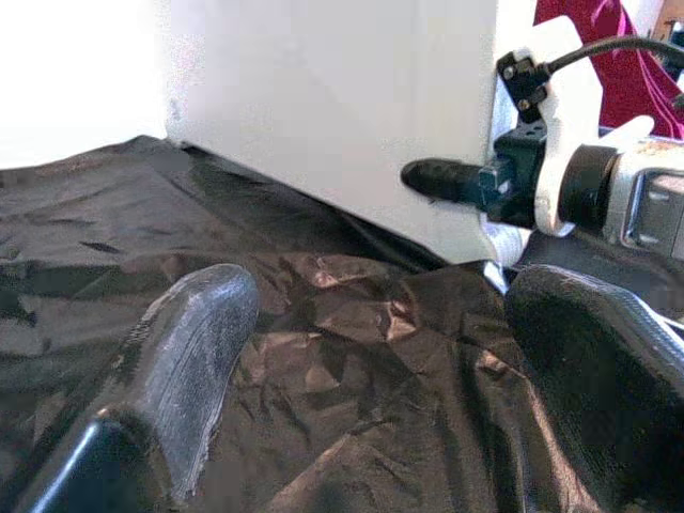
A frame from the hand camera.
1. Please report the distance between the lens and the surface at (219, 373). In centimetres, please. Roughly is fine.
8cm.
2. Would you say the surface at (555, 416) lies more than 5cm from where the camera is?
Yes.
3. Work out how far the surface at (515, 385) is from the surface at (173, 156). In centimetres, please. Roughly is fine.
50cm.
4. What's the range from the camera to the surface at (56, 192) in centimetres? Roughly is fine.
46cm.
5. Which is at a greater distance from the camera, the surface at (103, 271) or the surface at (173, 156)?
The surface at (173, 156).
